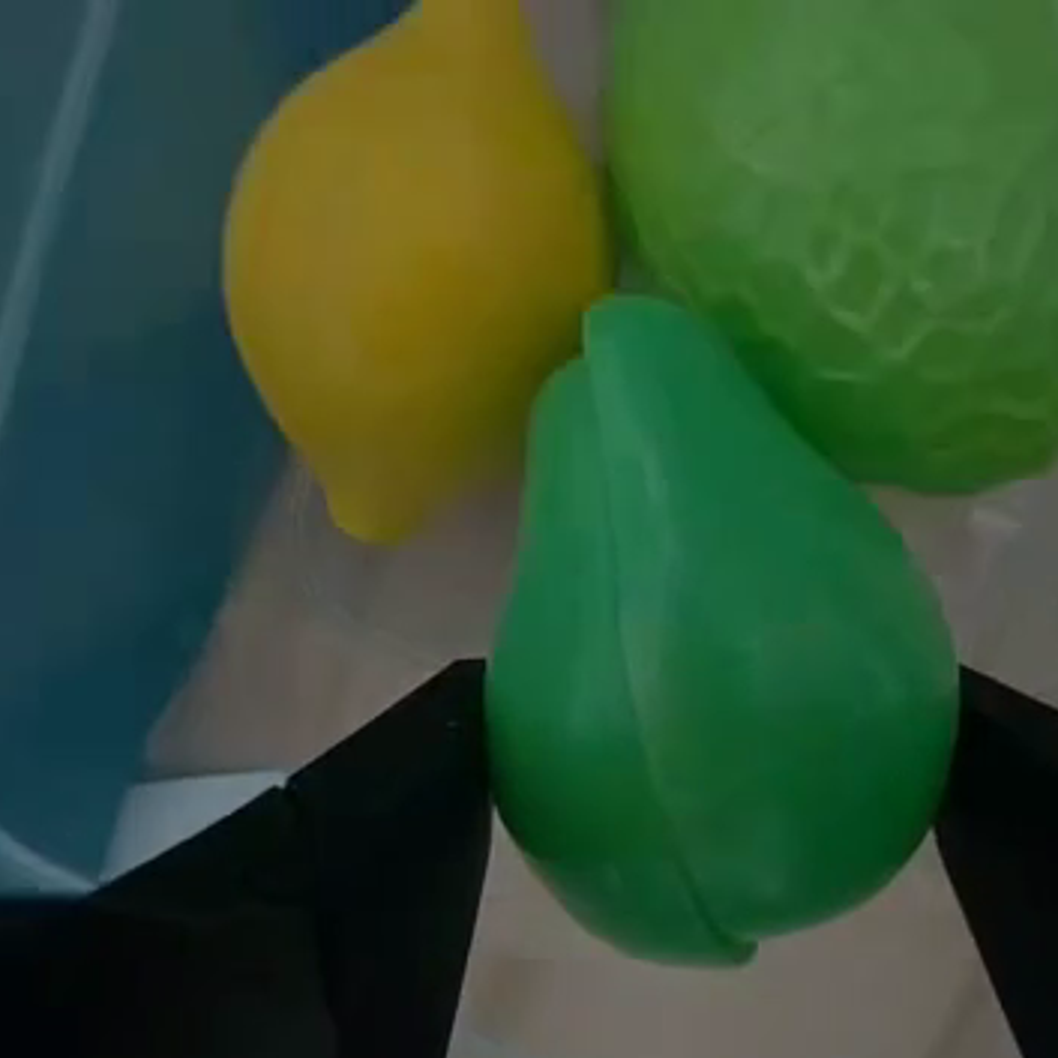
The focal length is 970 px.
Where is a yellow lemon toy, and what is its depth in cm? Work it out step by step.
Position in the image: (415, 256)
Opposite edges: (324, 68), (515, 451)
Span in pixels = sqrt((515 - 324)**2 + (451 - 68)**2) = 428 px
True span ~ 4.3 cm
Distance from the camera = focal length * true span / span in pixels = 970 * 4.3 / 428 = 9.7 cm
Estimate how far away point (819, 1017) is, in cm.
16.6
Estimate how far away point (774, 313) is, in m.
0.090
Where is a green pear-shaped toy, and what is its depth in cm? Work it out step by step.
Position in the image: (711, 675)
Opposite edges: (673, 962), (775, 408)
Span in pixels = sqrt((775 - 673)**2 + (962 - 408)**2) = 563 px
True span ~ 5.0 cm
Distance from the camera = focal length * true span / span in pixels = 970 * 5.0 / 563 = 8.6 cm
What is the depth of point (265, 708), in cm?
15.3
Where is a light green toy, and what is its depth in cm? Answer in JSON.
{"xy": [885, 220], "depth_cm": 8.6}
